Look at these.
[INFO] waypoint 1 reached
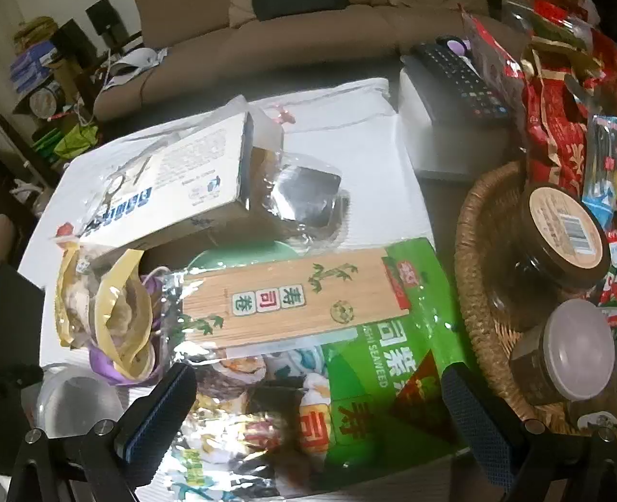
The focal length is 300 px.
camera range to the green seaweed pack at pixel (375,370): 22.6cm
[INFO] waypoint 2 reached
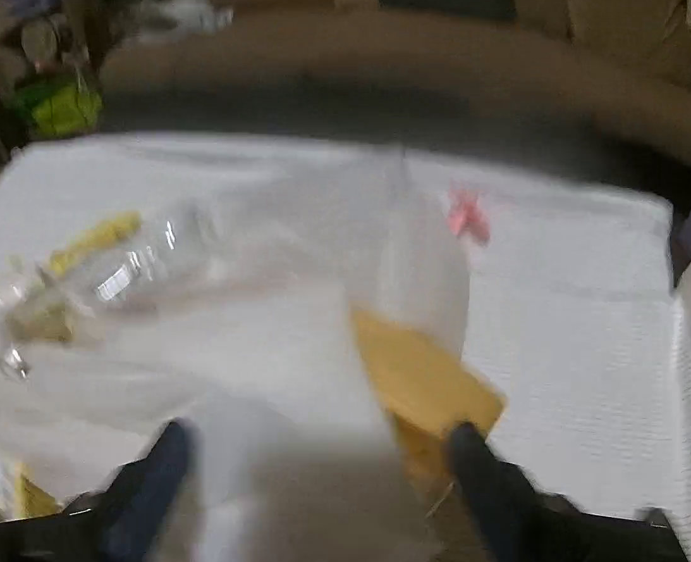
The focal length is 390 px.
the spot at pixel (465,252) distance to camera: 25.0cm
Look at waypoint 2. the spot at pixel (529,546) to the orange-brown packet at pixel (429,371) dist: 8.8cm
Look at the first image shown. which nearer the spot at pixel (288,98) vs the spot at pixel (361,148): The spot at pixel (361,148)
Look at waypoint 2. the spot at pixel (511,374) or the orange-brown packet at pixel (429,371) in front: The orange-brown packet at pixel (429,371)
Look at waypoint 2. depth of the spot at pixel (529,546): 5.5cm
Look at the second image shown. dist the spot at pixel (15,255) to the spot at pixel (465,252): 41.2cm
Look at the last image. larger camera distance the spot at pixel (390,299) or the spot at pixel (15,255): The spot at pixel (15,255)
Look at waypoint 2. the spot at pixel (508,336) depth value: 21.6cm
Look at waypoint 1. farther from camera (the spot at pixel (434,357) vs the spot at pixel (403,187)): The spot at pixel (403,187)
